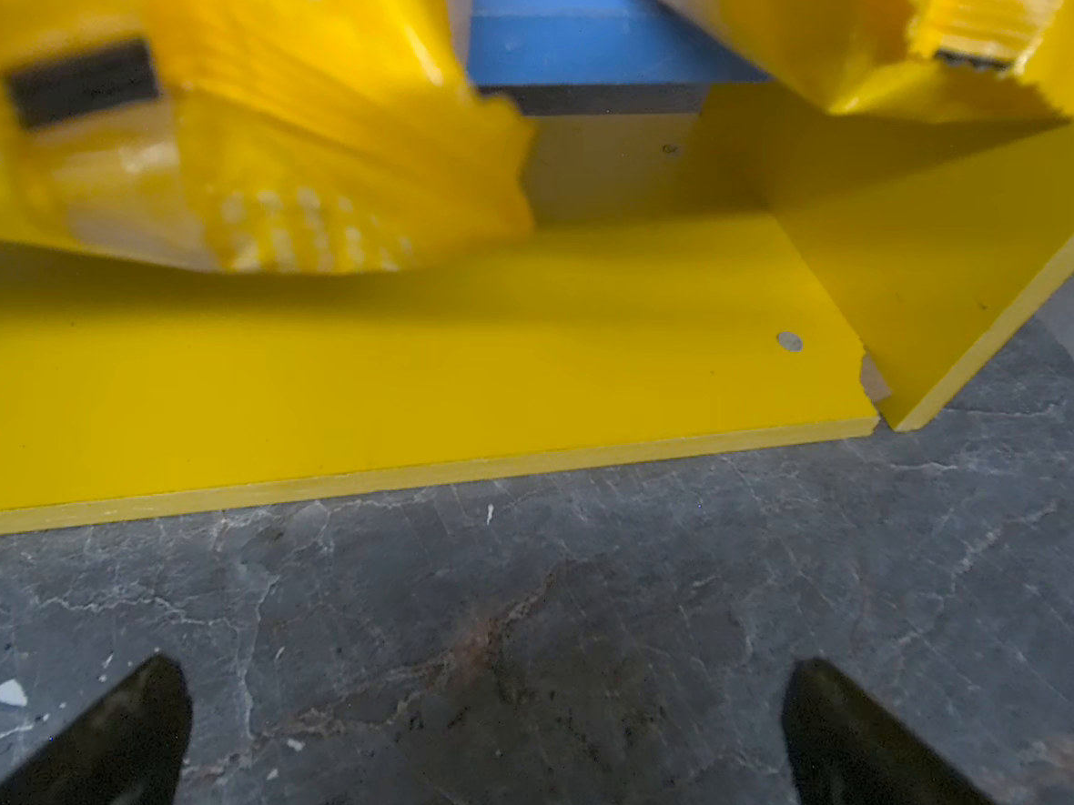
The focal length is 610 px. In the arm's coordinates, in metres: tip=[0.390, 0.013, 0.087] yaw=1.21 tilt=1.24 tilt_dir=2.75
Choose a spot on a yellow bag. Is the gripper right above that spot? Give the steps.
Yellow bag: at (57, 17)
Where the gripper would land: (464, 791)
Offset right in the image ≈ -0.037 m
Offset up in the image ≈ 0.018 m
Image right, in the arm's axes = (cos(yaw), sin(yaw)) = (cos(1.21), sin(1.21)) = (0.353, 0.936)
Image up, in the arm's axes = (-sin(yaw), cos(yaw)) = (-0.936, 0.353)
Move = offset right × image right + offset up × image up = -0.037 × (0.353, 0.936) + 0.018 × (-0.936, 0.353) = (-0.030, -0.028) m
Target = tip + move = (0.390, 0.013) + (-0.030, -0.028) = (0.360, -0.015) m
Length of the move = √((-0.030)² + (-0.028)²) = 0.041 m
Lined up (within 0.02 m)? 0.041 ≥ 0.02, so no
